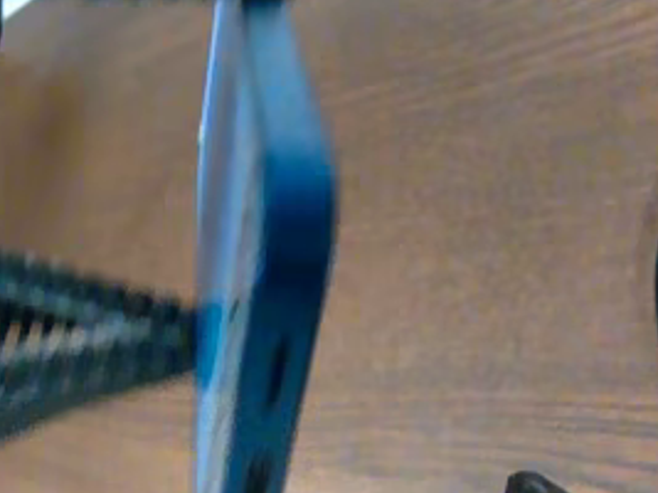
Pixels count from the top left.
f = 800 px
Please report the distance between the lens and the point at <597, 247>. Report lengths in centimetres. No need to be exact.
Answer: 31 cm
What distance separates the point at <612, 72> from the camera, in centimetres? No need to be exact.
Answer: 32 cm
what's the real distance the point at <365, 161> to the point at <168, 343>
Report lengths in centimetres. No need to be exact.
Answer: 26 cm
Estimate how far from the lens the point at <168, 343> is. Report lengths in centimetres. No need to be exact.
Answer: 17 cm
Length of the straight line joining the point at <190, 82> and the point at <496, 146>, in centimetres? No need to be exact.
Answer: 27 cm
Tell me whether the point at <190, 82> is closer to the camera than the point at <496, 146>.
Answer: no
